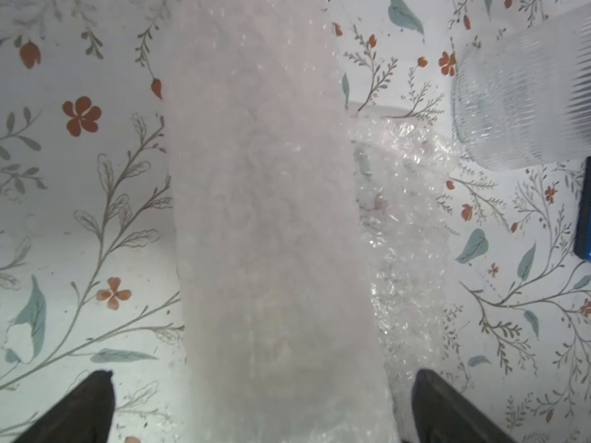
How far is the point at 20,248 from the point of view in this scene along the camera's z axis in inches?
5.13

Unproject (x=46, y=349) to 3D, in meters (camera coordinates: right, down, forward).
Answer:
(-0.111, 0.053, 0.135)

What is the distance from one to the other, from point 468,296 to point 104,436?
223 millimetres

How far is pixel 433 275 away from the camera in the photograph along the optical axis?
216mm

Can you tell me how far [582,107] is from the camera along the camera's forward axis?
0.176 m

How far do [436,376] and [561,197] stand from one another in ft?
0.831

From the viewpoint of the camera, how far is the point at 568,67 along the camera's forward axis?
0.177m

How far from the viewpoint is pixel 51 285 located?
135 mm

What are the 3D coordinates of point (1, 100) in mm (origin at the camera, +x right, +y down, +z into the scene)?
(-126, -49, 125)

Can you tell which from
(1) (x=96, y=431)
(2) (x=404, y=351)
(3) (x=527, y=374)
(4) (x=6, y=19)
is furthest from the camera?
(3) (x=527, y=374)

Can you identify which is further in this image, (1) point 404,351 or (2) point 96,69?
(1) point 404,351

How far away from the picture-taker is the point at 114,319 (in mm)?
145

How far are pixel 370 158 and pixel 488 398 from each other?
0.183 meters

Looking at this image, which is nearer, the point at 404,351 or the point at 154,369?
the point at 154,369

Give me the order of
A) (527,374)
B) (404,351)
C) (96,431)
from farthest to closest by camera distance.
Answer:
1. (527,374)
2. (404,351)
3. (96,431)

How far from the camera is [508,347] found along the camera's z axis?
24.7 cm

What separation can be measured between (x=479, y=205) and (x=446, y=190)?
3.2cm

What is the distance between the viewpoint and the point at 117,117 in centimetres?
14.2

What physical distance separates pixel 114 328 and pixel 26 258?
0.048 m

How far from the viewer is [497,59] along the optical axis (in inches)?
8.23

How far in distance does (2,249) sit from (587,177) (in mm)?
399

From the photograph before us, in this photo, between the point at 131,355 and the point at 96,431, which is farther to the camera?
the point at 131,355

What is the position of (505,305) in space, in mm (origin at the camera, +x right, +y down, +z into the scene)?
(152, 57, 245)
